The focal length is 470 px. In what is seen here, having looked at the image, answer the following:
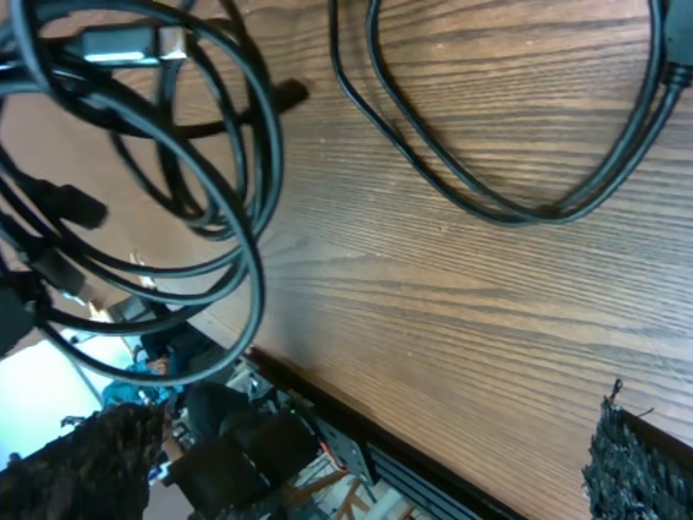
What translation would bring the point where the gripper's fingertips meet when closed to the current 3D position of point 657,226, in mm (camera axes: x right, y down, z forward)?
(107, -47, 68)

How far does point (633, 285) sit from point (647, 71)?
84 millimetres

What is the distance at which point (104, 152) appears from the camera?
28.08 inches

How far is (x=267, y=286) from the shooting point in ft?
1.593

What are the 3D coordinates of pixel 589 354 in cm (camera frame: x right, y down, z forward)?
(11.6, 4.5, 21.5)

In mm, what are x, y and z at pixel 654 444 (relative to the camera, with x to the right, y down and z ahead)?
(50, 30, 73)

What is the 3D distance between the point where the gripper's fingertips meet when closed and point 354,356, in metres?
0.324

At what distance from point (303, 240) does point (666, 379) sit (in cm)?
26.1

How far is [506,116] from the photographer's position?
188mm

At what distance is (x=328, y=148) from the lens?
11.42 inches

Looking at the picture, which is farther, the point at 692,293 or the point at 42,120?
the point at 42,120

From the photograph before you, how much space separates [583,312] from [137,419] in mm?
188

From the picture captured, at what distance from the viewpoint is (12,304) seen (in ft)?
0.548

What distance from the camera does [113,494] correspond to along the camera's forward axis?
84 mm

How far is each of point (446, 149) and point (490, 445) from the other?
216mm

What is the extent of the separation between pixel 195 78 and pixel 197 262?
0.310m

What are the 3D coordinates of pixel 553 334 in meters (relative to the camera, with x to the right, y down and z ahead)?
(0.104, 0.037, 0.227)

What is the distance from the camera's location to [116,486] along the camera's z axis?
83 mm

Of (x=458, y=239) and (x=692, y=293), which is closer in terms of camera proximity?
(x=692, y=293)

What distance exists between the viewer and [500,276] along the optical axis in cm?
23.5

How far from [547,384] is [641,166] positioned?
0.136 meters

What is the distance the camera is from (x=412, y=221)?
0.869 ft

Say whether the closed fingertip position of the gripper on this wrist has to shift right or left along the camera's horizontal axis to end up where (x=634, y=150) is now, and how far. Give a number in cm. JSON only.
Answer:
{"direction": "right", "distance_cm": 9.3}

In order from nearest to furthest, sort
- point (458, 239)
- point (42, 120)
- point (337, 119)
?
point (458, 239) < point (337, 119) < point (42, 120)

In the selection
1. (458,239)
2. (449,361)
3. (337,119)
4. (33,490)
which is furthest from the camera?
(449,361)

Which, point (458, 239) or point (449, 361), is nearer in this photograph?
point (458, 239)

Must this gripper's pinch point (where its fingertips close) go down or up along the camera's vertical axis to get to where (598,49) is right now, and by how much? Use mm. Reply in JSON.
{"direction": "up", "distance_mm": 105}
